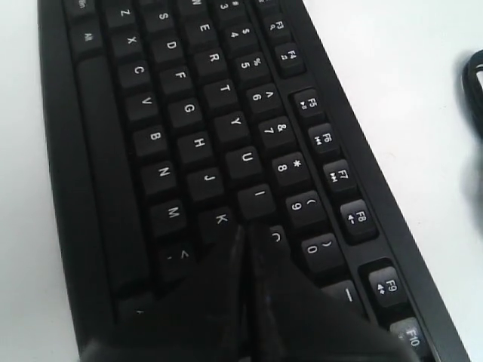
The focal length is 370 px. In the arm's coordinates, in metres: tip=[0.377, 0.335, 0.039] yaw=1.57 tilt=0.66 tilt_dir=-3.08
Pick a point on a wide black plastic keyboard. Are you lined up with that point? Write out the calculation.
Wide black plastic keyboard: at (185, 113)
Going straight down, the gripper lands at: (246, 273)
Offset right in the picture ~ -0.030 m
Offset up in the picture ~ 0.073 m
Picture right, in the arm's axes = (cos(yaw), sin(yaw)) = (cos(1.57), sin(1.57)) = (0.001, 1.000)
Picture up, in the arm's axes = (-sin(yaw), cos(yaw)) = (-1.000, 0.001)
Move = offset right * picture right + offset up * picture up = -0.030 * (0.001, 1.000) + 0.073 * (-1.000, 0.001) = (-0.073, -0.030) m
New position = tip + move = (0.377, 0.335) + (-0.073, -0.030) = (0.304, 0.305) m
Length of the move = sqrt((-0.073)**2 + (-0.030)**2) = 0.079 m
Lined up (within 0.02 m)? 0.079 >= 0.02, so no
